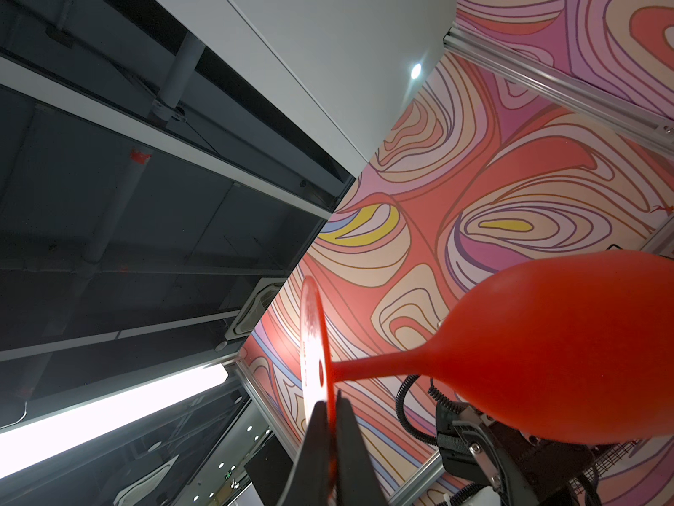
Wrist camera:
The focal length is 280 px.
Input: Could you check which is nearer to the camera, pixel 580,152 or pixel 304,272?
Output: pixel 580,152
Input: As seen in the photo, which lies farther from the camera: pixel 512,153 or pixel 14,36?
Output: pixel 14,36
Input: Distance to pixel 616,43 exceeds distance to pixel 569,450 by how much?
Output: approx. 25.5 centimeters
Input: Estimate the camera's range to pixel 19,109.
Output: approx. 148.4 centimeters
